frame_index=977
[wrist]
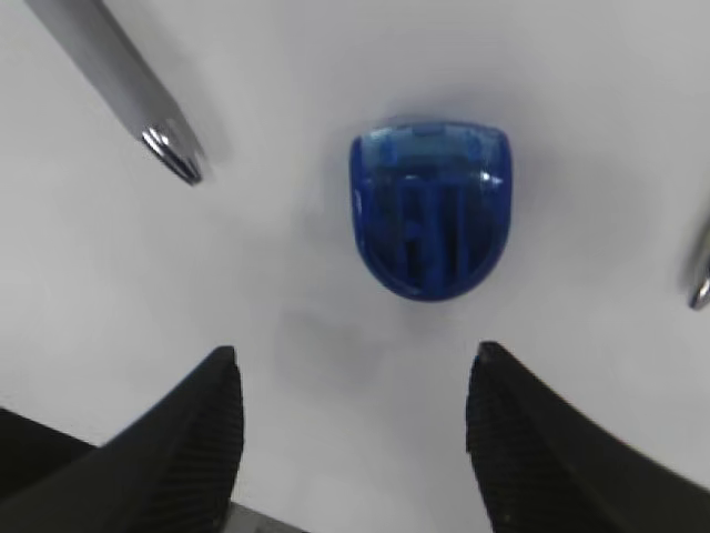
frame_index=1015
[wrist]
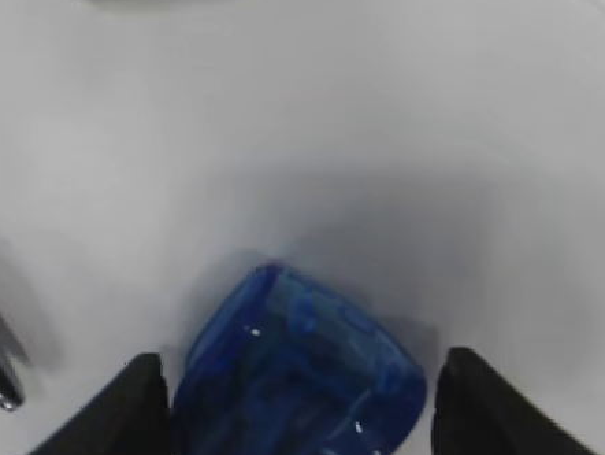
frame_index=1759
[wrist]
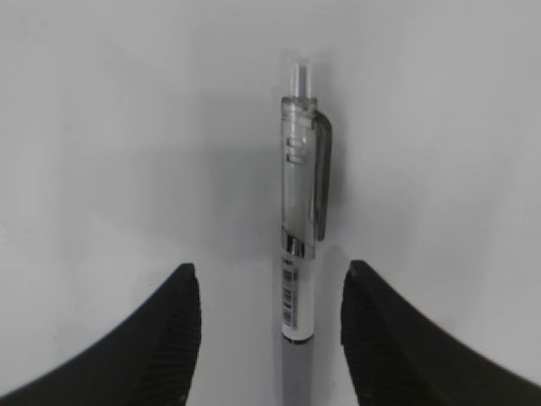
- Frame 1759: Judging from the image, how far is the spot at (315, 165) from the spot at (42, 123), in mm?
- approx 92 mm
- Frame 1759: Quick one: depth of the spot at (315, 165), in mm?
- The camera is 134 mm from the spot at (315, 165).
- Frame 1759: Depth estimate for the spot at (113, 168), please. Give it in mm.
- 143 mm or so.
